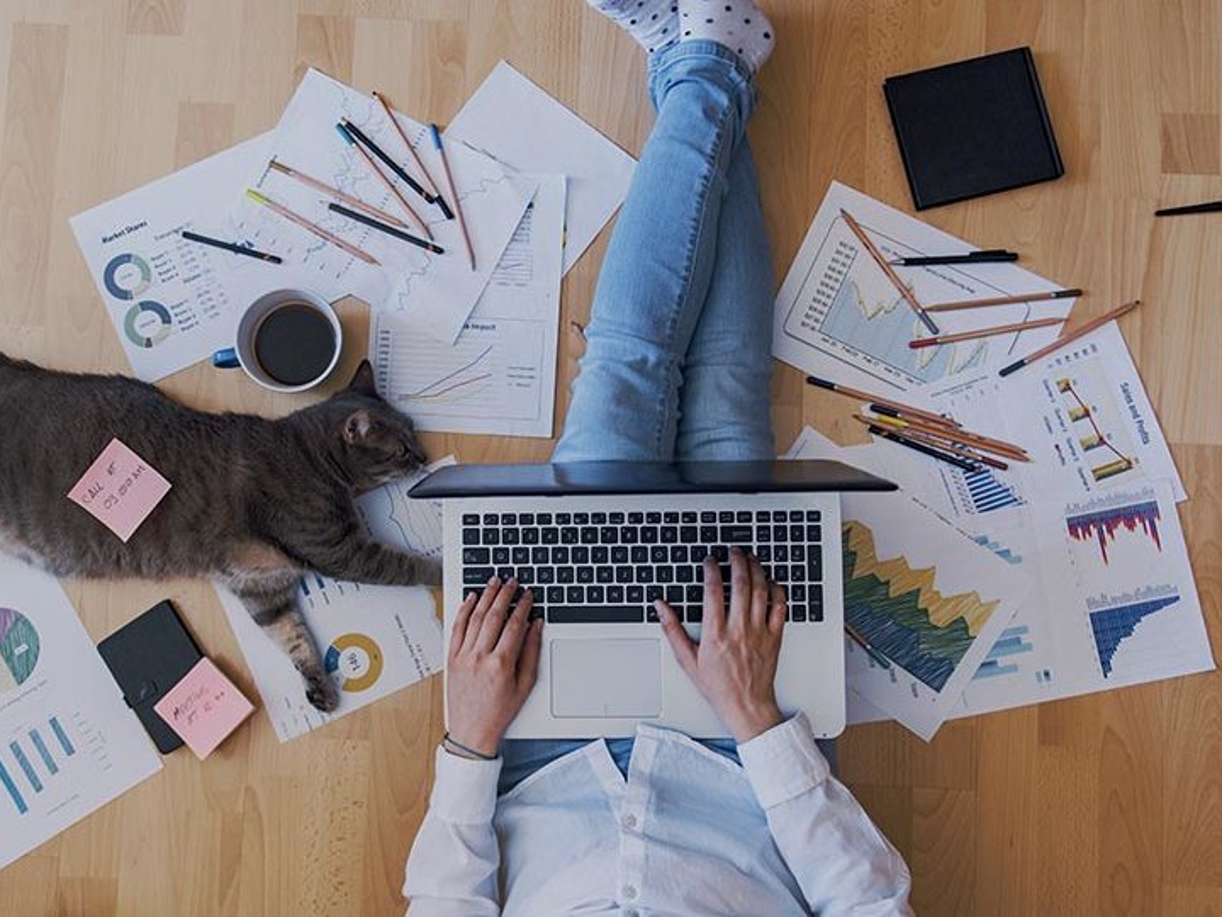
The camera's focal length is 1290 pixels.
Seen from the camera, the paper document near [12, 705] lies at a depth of 1376 mm.
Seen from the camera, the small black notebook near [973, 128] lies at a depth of 1404 mm.
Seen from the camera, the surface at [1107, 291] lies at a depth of 1395 mm.
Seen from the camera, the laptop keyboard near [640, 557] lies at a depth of 1173 mm.
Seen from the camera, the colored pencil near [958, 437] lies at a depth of 1379 mm.
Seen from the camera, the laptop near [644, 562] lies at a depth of 1174 mm.
